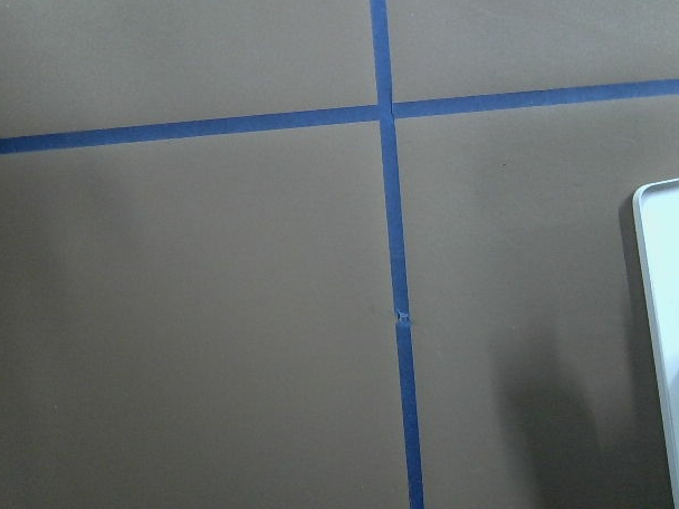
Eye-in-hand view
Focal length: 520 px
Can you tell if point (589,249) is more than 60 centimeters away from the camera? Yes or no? no
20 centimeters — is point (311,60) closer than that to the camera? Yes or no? no
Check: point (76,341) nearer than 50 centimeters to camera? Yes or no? yes
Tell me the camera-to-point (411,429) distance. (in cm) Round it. 34 centimeters
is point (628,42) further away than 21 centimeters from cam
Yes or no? yes
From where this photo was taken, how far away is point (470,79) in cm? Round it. 33 centimeters
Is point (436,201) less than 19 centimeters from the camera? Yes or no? no
